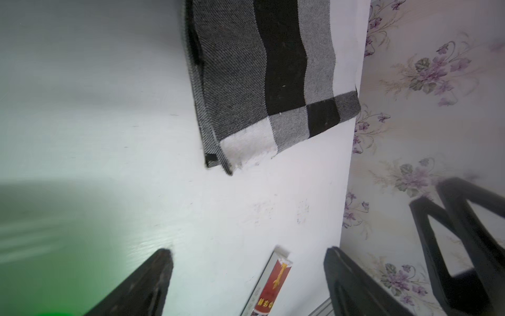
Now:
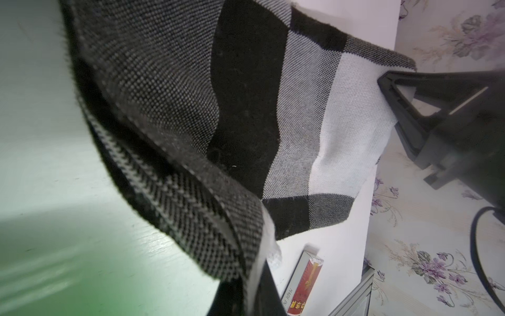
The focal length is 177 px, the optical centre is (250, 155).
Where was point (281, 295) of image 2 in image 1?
[250, 293]
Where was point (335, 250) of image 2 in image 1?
[306, 256]
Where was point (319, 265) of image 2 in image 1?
[288, 267]
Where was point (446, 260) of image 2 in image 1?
[409, 272]
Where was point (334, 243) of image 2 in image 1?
[305, 249]
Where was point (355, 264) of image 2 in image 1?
hidden
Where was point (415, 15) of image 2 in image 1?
[381, 53]
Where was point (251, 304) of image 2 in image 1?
on the gripper
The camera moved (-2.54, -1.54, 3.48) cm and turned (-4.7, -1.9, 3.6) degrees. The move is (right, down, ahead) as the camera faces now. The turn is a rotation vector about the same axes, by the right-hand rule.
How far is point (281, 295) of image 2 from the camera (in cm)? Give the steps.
In image 1: (250, 293)
Lens distortion: small, but non-square pixels can throw off triangulation
Depth by eye ≈ 27.6 cm
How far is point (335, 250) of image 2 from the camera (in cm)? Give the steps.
In image 1: (306, 256)
Lens distortion: small, but non-square pixels can throw off triangulation
Depth by eye ≈ 34.3 cm
